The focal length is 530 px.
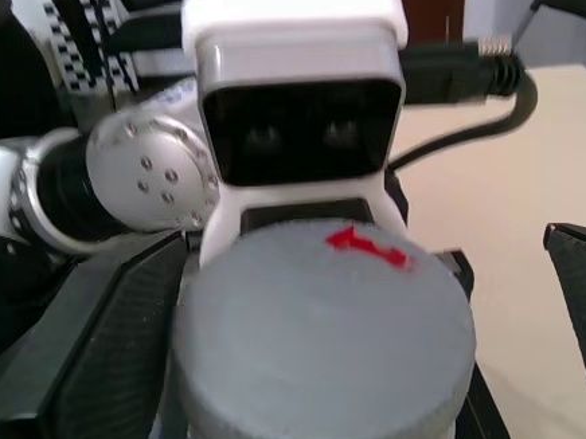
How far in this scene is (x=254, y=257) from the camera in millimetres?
89

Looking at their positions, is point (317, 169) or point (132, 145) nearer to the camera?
point (317, 169)

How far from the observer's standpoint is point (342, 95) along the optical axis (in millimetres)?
100

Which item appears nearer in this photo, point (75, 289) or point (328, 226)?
point (75, 289)

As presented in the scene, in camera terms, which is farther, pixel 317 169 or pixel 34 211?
pixel 34 211

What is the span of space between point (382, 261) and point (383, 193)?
0.157 feet

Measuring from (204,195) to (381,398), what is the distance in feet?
0.538

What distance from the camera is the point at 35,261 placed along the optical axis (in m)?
0.280

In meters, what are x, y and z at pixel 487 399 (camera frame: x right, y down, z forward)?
(0.038, 0.035, 0.102)

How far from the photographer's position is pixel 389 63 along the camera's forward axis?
9.6 cm

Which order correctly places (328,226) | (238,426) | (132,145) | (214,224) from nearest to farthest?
(238,426), (328,226), (214,224), (132,145)

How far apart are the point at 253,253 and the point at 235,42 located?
40mm

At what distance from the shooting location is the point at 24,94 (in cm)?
87.4

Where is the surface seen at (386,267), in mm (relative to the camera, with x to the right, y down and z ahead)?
(15, 8, 86)

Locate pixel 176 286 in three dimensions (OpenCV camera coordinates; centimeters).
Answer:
(-2.0, 1.1, 9.3)

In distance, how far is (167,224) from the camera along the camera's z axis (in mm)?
239

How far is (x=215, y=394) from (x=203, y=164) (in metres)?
0.154

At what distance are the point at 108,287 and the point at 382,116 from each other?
0.205 feet

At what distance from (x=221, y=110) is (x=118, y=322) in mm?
47

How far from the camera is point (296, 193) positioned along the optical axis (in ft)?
0.425

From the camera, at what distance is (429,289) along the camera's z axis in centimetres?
8.2

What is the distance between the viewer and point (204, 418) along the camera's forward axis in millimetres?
72

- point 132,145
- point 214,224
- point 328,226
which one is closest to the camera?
point 328,226
